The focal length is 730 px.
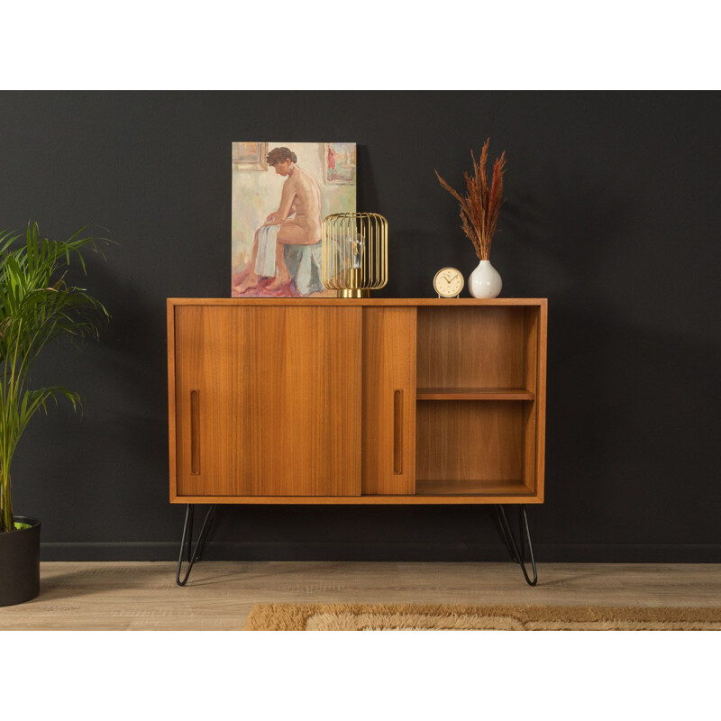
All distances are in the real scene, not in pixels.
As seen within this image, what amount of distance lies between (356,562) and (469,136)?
211cm

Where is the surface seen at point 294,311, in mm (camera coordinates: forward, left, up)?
(3100, 282, 209)

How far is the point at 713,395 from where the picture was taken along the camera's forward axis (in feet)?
11.6

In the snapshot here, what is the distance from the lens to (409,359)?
10.3ft

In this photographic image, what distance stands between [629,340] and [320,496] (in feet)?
5.47

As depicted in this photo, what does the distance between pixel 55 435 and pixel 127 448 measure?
0.35 metres

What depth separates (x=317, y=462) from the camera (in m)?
3.13

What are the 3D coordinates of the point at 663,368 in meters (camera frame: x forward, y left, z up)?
(3.54, -1.47, -0.04)

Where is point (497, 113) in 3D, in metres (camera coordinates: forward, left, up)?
(3.46, -0.65, 1.18)

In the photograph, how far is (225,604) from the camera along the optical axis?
302cm

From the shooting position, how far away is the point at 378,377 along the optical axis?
314cm

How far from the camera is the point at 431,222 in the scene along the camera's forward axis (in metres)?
3.49

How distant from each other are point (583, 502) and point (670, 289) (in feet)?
3.65

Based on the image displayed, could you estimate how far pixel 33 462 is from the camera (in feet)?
11.5

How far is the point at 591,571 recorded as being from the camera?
3.43 m

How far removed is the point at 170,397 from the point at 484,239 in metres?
1.55

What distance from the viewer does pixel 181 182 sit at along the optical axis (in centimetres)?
346

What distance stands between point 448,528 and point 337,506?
0.55 meters
